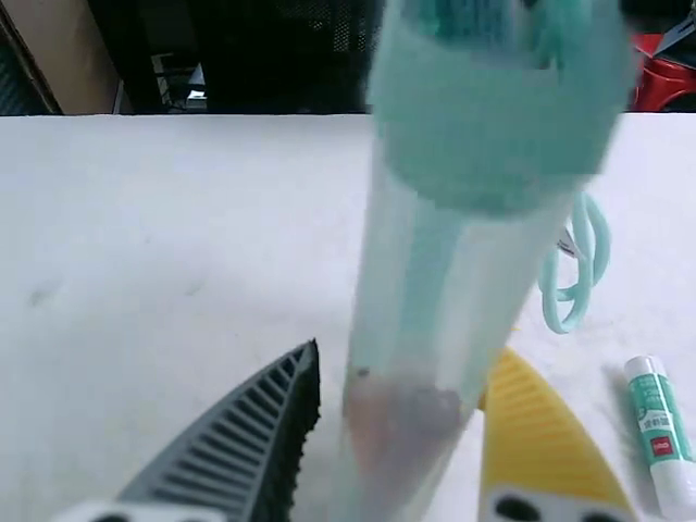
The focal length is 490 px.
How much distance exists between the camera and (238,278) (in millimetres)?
311

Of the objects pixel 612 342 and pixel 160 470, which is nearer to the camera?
pixel 160 470

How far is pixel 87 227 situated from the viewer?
0.333 m

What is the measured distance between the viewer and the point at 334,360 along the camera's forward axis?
0.898 ft

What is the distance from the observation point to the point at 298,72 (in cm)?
55.8

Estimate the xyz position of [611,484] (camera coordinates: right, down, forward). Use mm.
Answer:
(45, 38, 84)

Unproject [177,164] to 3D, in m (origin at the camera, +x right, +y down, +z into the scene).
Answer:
(-0.135, -0.078, 0.391)

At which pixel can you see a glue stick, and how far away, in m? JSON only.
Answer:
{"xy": [658, 425], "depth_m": 0.238}

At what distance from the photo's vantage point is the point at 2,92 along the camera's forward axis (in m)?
0.805

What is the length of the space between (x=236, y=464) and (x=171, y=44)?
160.4 centimetres

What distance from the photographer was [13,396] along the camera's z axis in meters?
0.244

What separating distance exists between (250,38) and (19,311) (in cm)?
37.8

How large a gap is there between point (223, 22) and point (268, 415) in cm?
52.1

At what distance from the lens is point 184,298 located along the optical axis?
0.975 ft

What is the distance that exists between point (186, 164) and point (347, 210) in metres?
0.136

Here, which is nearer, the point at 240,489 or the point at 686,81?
the point at 240,489

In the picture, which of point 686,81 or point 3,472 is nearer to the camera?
point 3,472

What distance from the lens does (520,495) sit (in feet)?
0.258
